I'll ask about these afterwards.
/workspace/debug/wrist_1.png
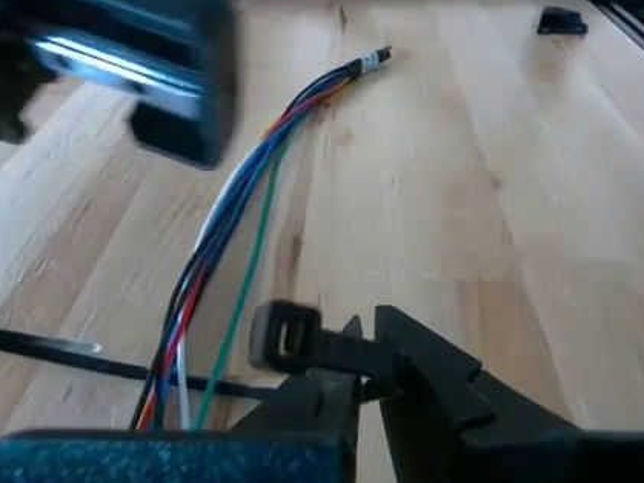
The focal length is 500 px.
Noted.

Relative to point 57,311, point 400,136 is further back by ninety millimetres.
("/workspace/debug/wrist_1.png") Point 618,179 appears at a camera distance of two hundred forty-four millimetres.
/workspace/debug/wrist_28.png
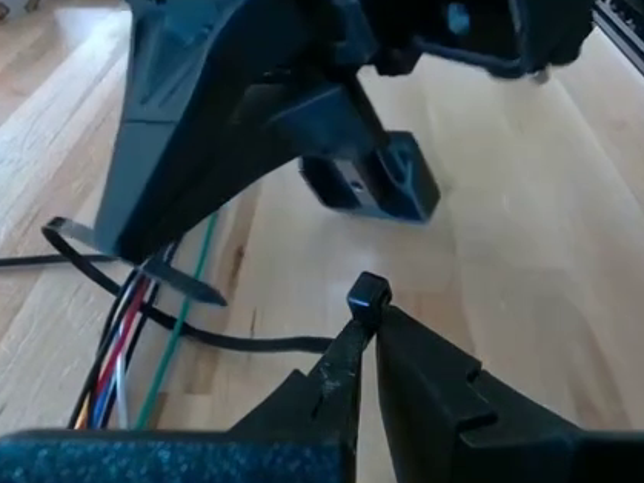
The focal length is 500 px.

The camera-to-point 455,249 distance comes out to two hundred thirteen millimetres.
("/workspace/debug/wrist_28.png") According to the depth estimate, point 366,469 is one hundred forty-nine millimetres from the camera.
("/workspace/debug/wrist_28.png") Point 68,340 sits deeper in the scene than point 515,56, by fifty-seven millimetres.
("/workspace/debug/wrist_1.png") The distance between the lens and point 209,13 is ninety-nine millimetres.
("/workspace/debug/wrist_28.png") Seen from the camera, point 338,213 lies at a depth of two hundred thirty-four millimetres.
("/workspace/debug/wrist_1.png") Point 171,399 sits one hundred sixty-two millimetres from the camera.
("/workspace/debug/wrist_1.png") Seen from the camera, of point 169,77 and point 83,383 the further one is point 83,383.
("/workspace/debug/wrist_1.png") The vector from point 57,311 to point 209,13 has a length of one hundred forty-three millimetres.
